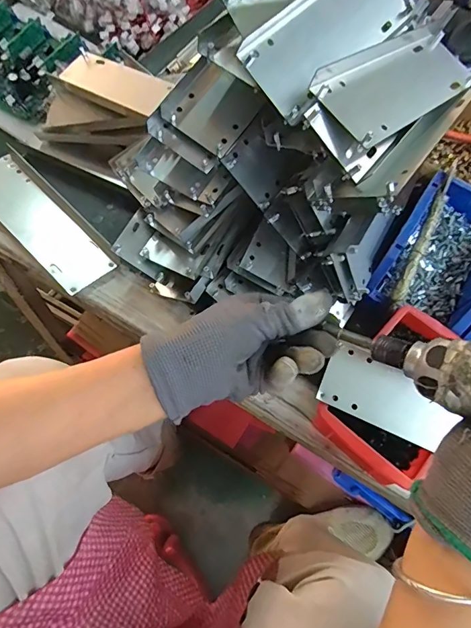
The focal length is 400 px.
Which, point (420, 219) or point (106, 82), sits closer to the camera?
point (420, 219)

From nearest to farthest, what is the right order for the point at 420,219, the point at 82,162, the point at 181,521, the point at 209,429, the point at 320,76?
1. the point at 320,76
2. the point at 420,219
3. the point at 82,162
4. the point at 209,429
5. the point at 181,521

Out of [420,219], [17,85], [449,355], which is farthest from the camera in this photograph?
[17,85]

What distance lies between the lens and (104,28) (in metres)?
0.690

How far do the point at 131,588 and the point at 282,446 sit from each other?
1.183 ft

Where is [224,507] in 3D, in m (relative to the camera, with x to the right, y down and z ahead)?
(-0.028, 0.499, 1.015)

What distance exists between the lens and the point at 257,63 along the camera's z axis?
0.983 ft

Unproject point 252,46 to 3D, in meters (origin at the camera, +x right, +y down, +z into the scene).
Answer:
(0.012, -0.188, 0.297)

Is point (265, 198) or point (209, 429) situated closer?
point (265, 198)

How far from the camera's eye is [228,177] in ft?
1.242

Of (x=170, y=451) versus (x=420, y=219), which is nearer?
(x=420, y=219)

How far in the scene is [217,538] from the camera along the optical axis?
3.261 feet

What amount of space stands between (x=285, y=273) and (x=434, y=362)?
0.194 meters

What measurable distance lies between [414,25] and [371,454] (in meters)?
0.372

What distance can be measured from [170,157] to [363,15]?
197 millimetres

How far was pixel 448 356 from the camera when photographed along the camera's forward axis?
0.225 meters

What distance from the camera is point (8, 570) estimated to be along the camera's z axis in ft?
1.090

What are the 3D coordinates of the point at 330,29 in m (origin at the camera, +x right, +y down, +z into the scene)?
(0.075, -0.224, 0.334)

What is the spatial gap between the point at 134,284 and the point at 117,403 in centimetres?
18.4

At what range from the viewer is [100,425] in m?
0.274

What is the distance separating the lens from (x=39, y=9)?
70.8 centimetres

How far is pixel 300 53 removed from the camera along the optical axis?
0.318 m

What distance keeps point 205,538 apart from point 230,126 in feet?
3.183
